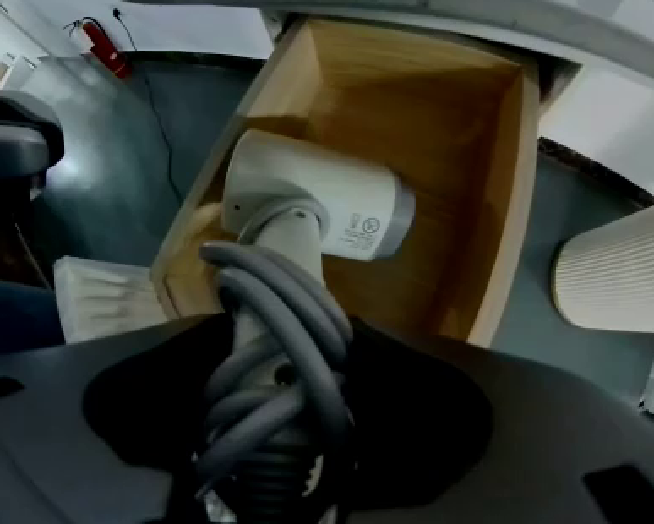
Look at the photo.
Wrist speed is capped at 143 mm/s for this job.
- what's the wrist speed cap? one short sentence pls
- The wrist speed cap is 143 mm/s.
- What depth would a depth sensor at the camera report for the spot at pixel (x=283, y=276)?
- approx. 88 millimetres
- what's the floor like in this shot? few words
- Smooth grey-blue floor
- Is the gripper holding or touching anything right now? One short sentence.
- It appears to be holding a white hair dryer by the handle, with the grey cord wrapped around it.
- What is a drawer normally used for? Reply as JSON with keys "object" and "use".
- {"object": "drawer", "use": "storing items"}
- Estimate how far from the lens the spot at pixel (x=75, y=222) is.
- approx. 1038 millimetres
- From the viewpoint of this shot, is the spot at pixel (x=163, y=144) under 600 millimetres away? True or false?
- false
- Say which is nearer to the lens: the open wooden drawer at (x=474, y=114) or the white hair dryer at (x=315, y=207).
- the white hair dryer
